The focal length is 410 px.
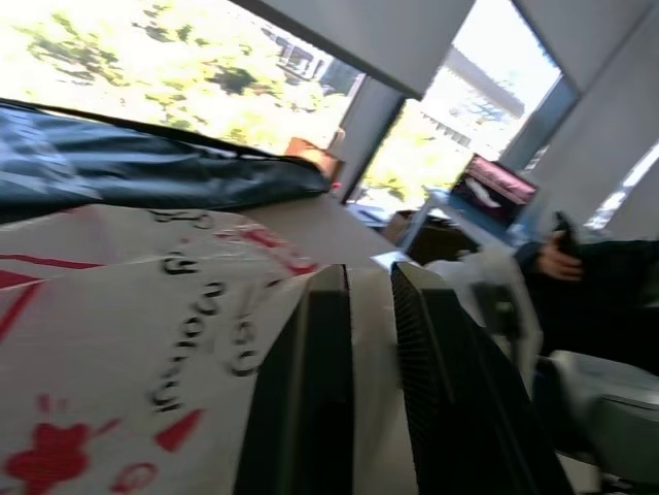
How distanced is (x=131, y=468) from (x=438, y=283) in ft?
0.308

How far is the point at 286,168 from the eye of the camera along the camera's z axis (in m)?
0.732

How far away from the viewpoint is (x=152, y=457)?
0.355 ft

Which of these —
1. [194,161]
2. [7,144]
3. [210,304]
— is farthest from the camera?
[194,161]

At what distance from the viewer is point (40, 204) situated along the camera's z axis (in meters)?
0.344

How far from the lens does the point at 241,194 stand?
567 millimetres

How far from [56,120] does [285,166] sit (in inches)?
14.13

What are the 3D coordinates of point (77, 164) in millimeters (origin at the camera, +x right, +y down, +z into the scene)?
(-260, -88, 413)

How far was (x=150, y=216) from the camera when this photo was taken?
6.32 inches

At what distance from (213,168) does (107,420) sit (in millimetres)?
504

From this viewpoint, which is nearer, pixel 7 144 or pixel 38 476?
pixel 38 476

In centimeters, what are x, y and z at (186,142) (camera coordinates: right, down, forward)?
(-21.2, -15.9, 59.7)

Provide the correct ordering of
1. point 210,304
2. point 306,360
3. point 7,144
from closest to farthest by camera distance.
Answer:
point 306,360
point 210,304
point 7,144

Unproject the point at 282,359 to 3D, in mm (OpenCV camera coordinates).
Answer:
(-8, 18, 67)

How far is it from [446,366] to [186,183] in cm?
49.5

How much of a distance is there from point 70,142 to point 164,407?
0.436 metres

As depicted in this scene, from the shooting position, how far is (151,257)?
139mm

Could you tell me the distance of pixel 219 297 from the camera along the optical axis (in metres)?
0.131

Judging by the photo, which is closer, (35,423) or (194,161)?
(35,423)

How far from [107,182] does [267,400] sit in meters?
0.427

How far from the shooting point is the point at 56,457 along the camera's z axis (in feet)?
0.344

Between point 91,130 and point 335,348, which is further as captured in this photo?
point 91,130

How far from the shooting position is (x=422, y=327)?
0.236 feet
